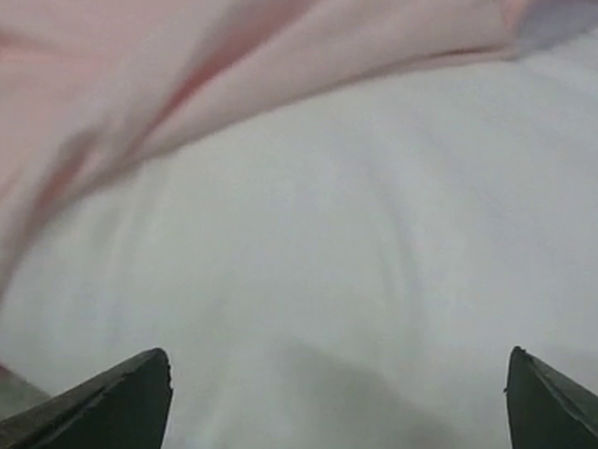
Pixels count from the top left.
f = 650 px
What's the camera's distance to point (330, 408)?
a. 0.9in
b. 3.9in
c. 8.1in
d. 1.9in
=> c. 8.1in
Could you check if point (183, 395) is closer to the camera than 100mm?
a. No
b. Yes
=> a. No
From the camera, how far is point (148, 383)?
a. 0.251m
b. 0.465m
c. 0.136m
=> c. 0.136m
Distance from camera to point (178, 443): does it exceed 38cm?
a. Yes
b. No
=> b. No
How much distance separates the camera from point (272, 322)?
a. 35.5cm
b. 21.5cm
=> b. 21.5cm
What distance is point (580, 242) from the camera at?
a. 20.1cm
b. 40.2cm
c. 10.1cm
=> a. 20.1cm
